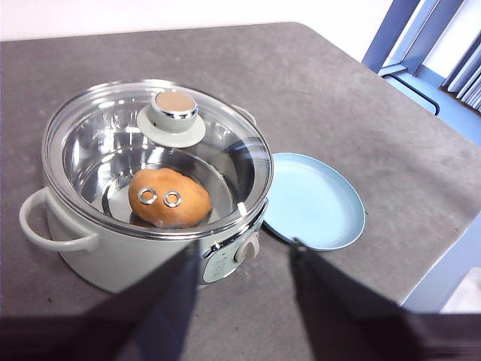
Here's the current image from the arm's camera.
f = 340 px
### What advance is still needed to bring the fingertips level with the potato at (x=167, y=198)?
Approximately 17.0 cm.

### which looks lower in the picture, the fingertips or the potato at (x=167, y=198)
The fingertips.

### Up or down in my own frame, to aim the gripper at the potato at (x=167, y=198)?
Down.

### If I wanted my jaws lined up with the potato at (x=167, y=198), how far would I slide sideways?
7.1 cm to the left.

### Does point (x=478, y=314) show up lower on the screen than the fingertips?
Yes.

